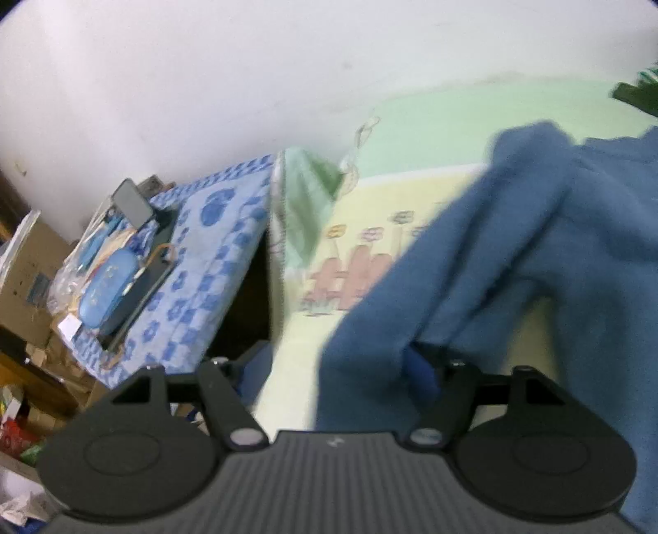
Taking depth into account, the blue oval case near (x=107, y=288) and the phone near (x=132, y=203) are 16.2 centimetres apart.
Taking depth into account, the bed sheet near (x=370, y=247) and the blue patterned cloth near (x=214, y=255) are 23.3 centimetres apart.
Taking depth into account, the spot at pixel (x=392, y=55) and the spot at pixel (x=192, y=329) are 46.4 centimetres apart.
